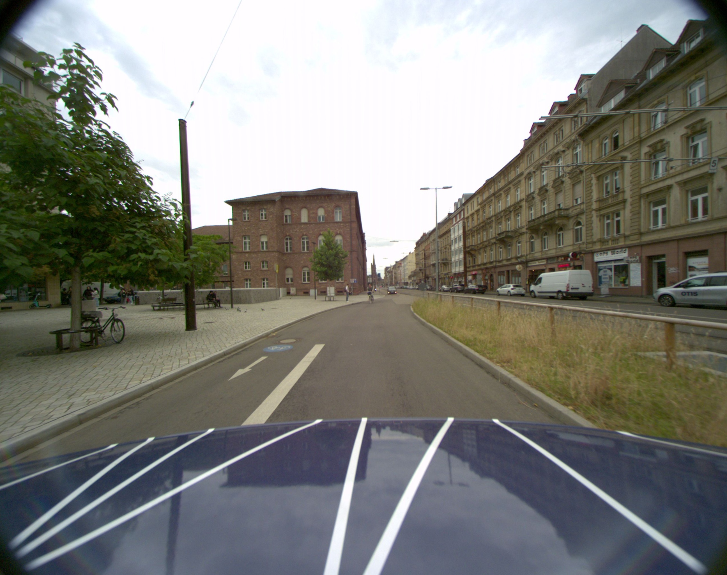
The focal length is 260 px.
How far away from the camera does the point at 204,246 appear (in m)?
18.8

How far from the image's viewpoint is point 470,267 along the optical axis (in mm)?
53135

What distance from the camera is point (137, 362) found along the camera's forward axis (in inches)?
225

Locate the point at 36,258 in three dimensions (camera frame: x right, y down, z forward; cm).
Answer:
(-696, -68, 540)

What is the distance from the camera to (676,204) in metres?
17.3

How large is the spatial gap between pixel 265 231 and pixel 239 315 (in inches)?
1068

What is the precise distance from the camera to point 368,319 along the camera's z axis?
12.6 meters

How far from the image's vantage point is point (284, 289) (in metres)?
40.3

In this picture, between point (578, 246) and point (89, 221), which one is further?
point (578, 246)

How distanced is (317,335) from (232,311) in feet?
40.6

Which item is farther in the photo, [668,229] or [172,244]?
[668,229]

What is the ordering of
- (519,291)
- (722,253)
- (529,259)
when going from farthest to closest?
(529,259) → (519,291) → (722,253)

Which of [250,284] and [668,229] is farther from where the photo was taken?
[250,284]

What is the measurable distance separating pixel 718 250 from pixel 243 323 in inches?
1075

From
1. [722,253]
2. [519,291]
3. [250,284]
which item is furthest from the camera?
[250,284]

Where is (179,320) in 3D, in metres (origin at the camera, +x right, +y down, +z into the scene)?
(-9.93, 1.63, 13.64)

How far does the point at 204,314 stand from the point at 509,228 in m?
40.7

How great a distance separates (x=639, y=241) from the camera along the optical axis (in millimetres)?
19637

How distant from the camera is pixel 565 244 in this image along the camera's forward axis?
27.3m

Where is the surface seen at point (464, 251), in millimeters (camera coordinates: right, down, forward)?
(18071, -6968, 46169)

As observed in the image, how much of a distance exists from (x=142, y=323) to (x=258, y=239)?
29.0 metres

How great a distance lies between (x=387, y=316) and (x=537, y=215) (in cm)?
2903

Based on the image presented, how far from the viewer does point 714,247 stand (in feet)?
50.3
